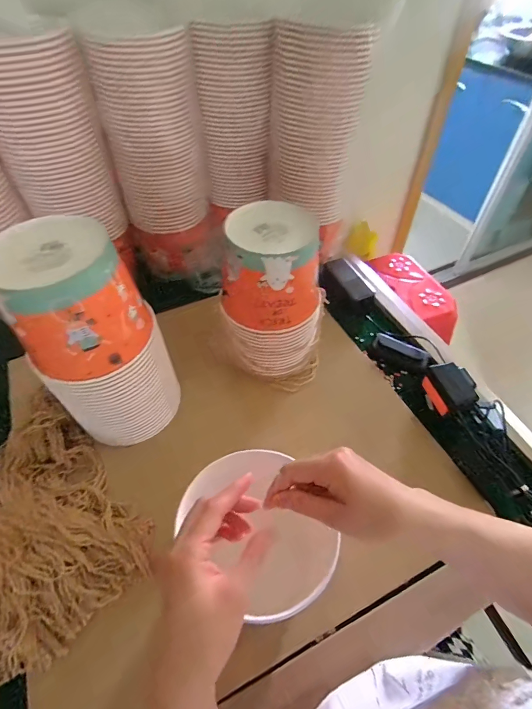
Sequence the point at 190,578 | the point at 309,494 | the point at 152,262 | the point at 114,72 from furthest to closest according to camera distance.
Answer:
the point at 152,262 → the point at 114,72 → the point at 309,494 → the point at 190,578

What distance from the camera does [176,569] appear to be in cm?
26.5

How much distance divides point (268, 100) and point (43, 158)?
0.386m

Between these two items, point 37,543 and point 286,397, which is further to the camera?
point 286,397

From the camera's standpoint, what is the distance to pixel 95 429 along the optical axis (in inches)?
21.20

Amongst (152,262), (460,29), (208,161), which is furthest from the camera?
(460,29)

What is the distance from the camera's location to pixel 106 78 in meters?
0.570

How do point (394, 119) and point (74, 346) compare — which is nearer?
point (74, 346)

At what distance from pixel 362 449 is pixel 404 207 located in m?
1.192

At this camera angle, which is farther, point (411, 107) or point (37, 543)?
point (411, 107)

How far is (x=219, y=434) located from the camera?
0.640 meters

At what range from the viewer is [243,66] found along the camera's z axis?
624 millimetres

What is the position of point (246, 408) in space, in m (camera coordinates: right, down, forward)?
(-0.034, 0.095, 0.651)

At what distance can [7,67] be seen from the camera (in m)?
0.516

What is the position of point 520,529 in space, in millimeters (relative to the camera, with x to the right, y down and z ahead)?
(226, 156, 332)

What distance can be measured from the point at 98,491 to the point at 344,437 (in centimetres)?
39.2

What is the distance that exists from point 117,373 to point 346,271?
53.8cm

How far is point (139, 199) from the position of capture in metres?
0.681

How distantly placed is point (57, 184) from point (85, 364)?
1.236ft

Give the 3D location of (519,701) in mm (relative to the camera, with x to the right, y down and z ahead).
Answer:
(178, 243, 261)

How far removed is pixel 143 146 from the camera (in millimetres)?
636

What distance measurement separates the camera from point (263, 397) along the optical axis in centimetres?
65.4

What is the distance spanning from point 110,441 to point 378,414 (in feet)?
1.412
